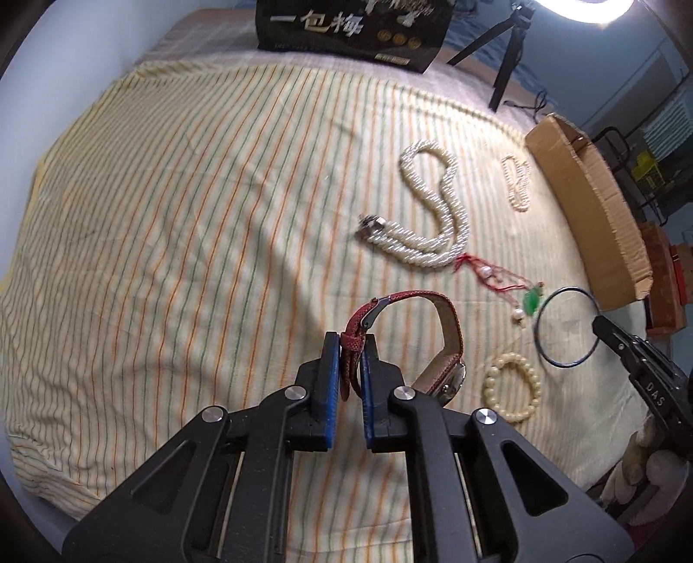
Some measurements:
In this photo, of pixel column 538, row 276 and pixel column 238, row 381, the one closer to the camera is pixel column 238, row 381.
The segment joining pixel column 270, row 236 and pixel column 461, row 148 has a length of 8 in.
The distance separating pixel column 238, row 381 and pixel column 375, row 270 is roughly 4 in.
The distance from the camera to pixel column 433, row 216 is 8 in.
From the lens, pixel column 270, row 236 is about 6 in away.
